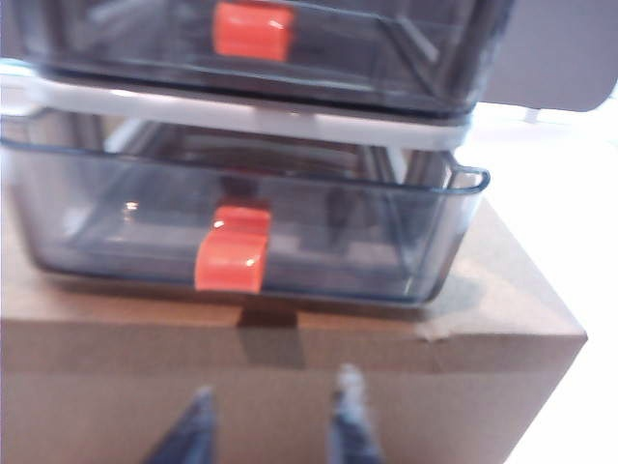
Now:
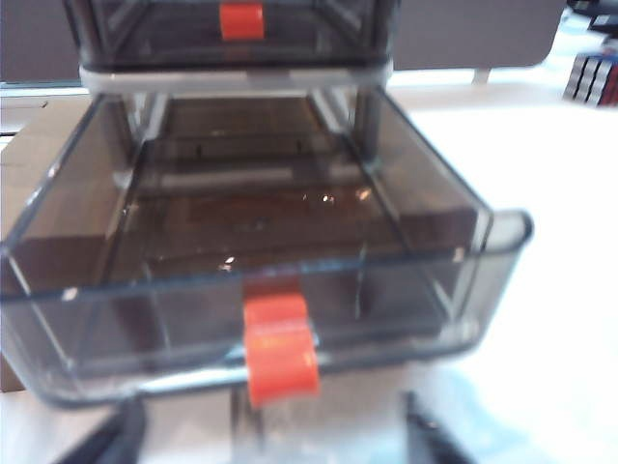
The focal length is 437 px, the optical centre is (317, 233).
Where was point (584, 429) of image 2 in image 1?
out of view
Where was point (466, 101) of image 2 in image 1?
[515, 145]
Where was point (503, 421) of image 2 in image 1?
out of view
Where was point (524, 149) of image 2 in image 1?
[583, 213]
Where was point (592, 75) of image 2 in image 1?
out of view
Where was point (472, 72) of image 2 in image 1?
[523, 113]
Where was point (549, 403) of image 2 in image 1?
out of view
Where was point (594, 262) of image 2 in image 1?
out of view
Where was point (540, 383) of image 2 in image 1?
out of view
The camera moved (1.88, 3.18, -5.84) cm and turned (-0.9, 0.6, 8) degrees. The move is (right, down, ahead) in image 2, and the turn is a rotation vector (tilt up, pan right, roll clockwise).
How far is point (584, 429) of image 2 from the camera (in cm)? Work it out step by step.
Match in image 1: out of view, so can't triangulate
Estimated depth ≈ 21.0 cm
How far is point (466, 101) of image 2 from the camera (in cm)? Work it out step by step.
Match in image 1: (515, 145)
Lens distortion: small
Without the rotation = (515, 145) rotated by (0.9, -0.6, -8) degrees = (496, 112)
Shift in x = 496 − 466 = 30 px
Pixels from centre = 496 − 317 = 179 px
Depth = (focal length × move right − pixels from centre × move ahead) ÷ shift = (437 × 1.88 − 179 × (-5.84)) ÷ 30 = (821.56 − (-1045.36)) ÷ 30 = 1866.92 ÷ 30 = 62.2 cm
